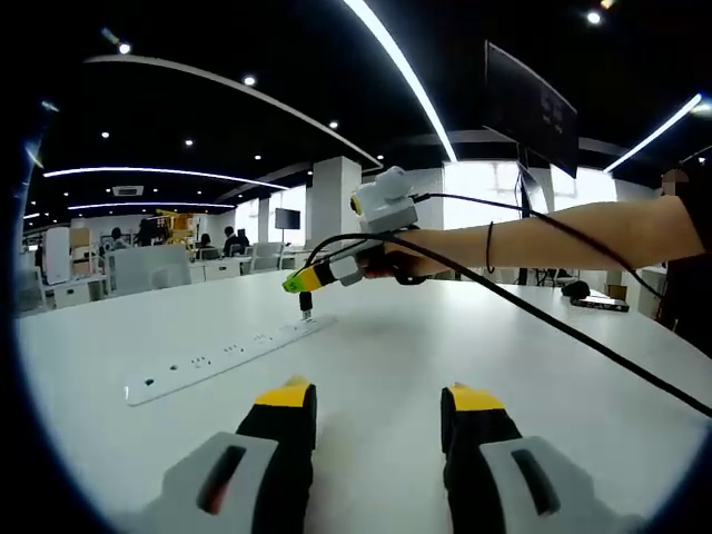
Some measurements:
the point at (501, 237) depth from viewpoint (cm): 24
depth of the point at (461, 405) (cm): 9
viewer distance to the point at (205, 354) (cm): 19
estimated depth of the point at (265, 325) (cm): 30
range to the point at (408, 282) (cm): 32
